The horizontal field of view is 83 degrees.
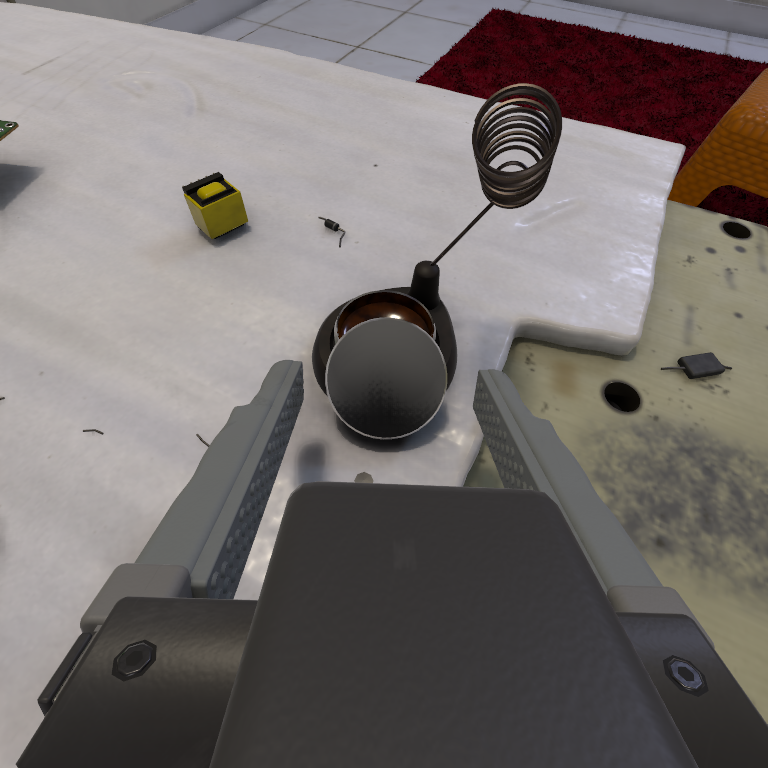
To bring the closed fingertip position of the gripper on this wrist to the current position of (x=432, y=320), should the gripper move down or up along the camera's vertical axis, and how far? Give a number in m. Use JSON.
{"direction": "up", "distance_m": 0.030}

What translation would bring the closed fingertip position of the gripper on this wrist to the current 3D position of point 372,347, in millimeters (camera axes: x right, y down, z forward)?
(-7, -16, 16)

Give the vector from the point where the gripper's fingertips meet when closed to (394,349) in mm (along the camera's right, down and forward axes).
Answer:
(2, -15, 16)

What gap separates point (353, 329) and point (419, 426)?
5.1 cm

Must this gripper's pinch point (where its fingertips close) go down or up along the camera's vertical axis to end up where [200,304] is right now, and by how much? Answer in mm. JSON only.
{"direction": "up", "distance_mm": 45}

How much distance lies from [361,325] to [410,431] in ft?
0.165

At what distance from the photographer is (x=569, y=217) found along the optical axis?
0.293 metres

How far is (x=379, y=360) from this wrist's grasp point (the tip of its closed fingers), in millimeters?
20

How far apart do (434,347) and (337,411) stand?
1.97 inches

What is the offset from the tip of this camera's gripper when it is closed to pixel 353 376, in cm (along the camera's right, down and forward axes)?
(-1.5, -0.3, 1.7)

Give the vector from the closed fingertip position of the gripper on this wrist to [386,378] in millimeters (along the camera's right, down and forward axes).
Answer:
(-1, -3, 17)

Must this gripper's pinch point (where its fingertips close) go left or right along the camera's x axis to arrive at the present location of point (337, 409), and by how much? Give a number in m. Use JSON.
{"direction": "left", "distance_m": 0.022}

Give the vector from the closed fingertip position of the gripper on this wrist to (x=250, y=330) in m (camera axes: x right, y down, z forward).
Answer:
(-0.074, -0.029, 0.063)

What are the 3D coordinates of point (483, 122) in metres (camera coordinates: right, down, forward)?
(0.033, -0.086, 0.142)

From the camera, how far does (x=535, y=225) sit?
288 millimetres

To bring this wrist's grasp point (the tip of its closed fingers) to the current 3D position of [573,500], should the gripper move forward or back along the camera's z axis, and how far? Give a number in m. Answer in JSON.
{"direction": "back", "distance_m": 0.071}

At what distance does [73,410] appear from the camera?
0.203 m

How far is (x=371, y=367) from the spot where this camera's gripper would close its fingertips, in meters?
0.020

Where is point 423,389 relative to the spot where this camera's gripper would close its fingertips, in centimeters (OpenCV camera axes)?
(1.5, 0.2, 1.8)

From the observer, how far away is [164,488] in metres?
0.183
